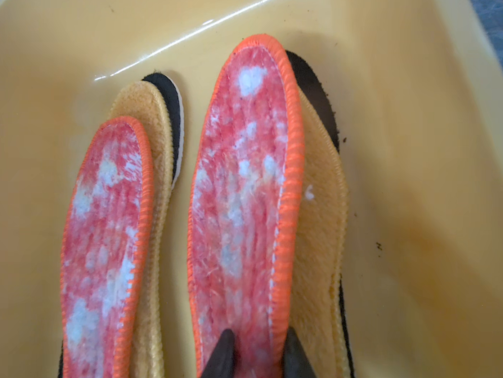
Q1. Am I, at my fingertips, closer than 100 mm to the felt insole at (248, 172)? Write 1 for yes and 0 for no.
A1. 1

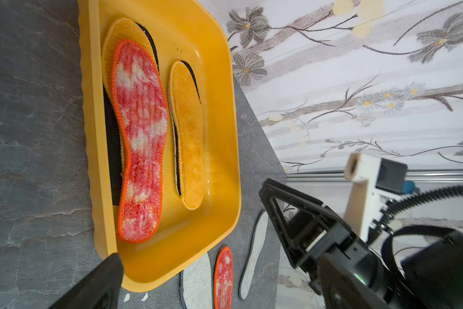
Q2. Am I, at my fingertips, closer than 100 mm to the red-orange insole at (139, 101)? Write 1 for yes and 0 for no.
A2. 0

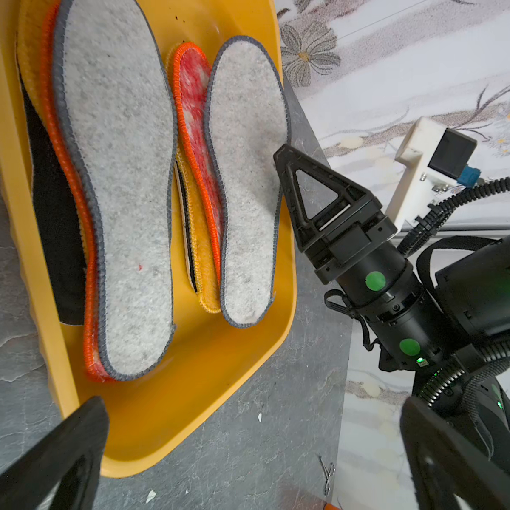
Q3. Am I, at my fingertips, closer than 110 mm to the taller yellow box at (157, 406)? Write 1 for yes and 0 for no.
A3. 0

